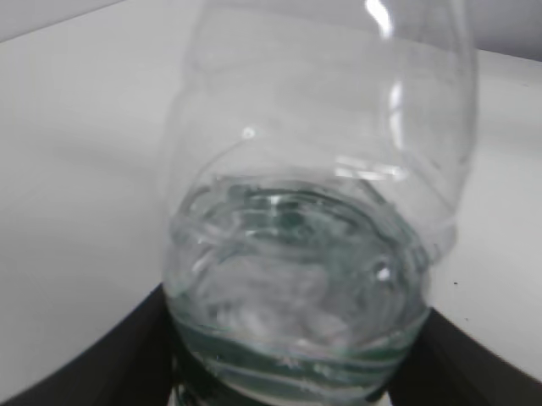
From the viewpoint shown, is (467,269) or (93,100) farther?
(93,100)

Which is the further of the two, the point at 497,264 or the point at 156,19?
the point at 156,19

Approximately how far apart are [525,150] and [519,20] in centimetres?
26.6

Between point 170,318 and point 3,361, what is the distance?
10.0 cm

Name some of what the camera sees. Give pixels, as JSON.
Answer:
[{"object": "bottle", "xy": [313, 212]}]

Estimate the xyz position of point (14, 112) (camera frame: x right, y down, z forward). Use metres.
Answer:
(-0.179, -0.054, 0.293)

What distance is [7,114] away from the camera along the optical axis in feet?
0.953

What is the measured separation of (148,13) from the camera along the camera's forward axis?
0.493 metres

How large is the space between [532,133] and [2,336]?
389 millimetres

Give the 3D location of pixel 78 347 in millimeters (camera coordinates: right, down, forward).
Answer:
(-76, 62, 165)

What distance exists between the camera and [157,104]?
1.081 ft

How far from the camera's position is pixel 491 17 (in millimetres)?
511

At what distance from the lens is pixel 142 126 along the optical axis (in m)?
0.302

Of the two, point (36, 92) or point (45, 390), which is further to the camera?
point (36, 92)

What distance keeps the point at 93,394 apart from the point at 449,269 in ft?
0.636

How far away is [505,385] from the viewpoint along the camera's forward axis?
0.230 feet

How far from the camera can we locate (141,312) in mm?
98

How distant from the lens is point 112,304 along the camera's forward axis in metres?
0.181
